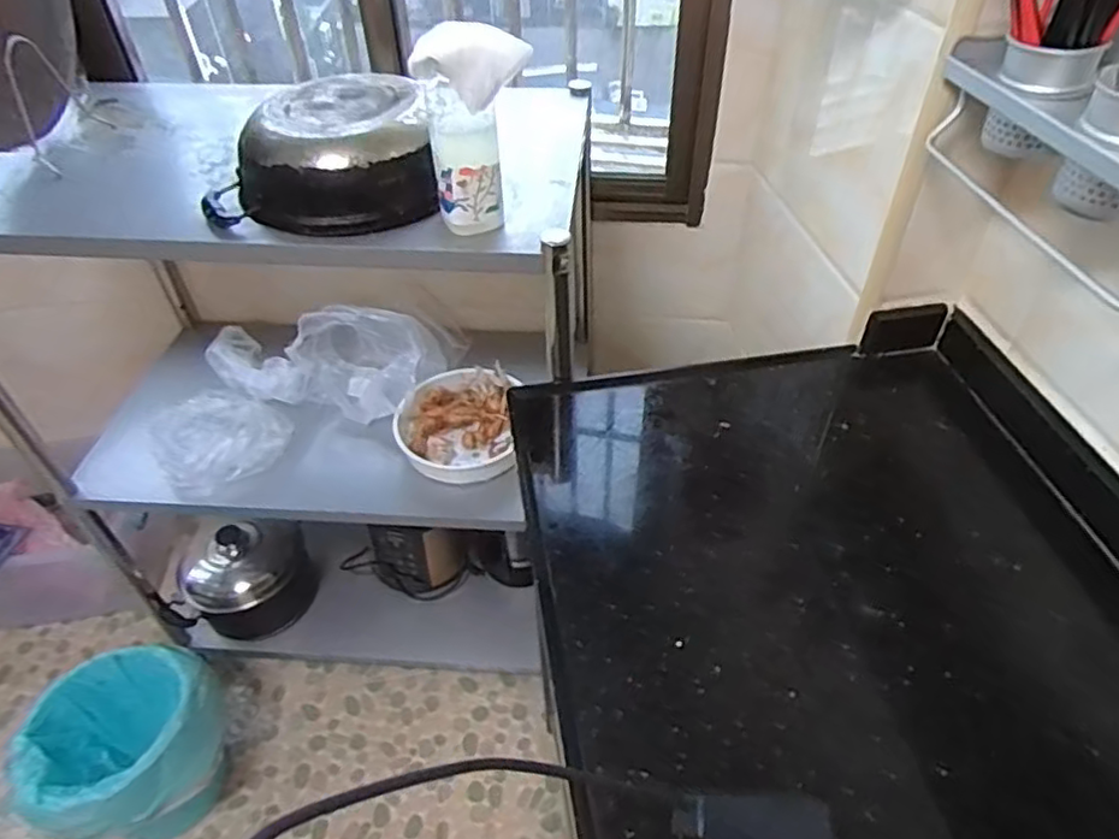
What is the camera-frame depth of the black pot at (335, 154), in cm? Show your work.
Edges: (201, 201), (438, 201)
Real size across the line of sight ≈ 26.4 cm
Size in the image = 438 − 201 = 237 px
Focal length ≈ 720 px
Depth = focal length × real size ÷ size in the image = 720 × 26.4 ÷ 237 = 80.2 cm
